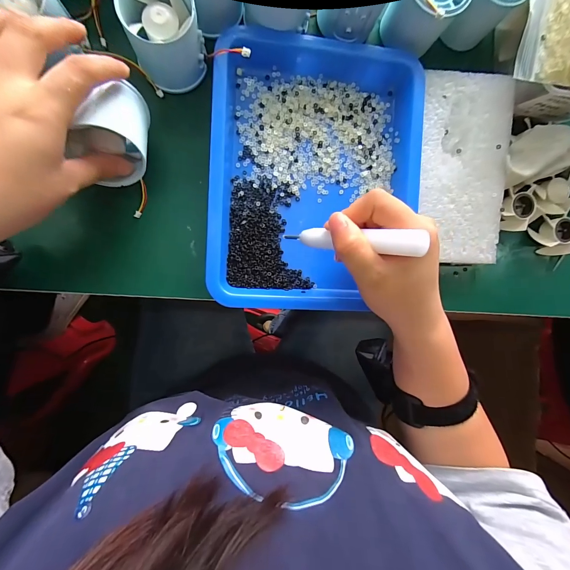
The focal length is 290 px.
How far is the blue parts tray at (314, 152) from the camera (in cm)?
25.2
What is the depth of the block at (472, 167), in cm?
26.5
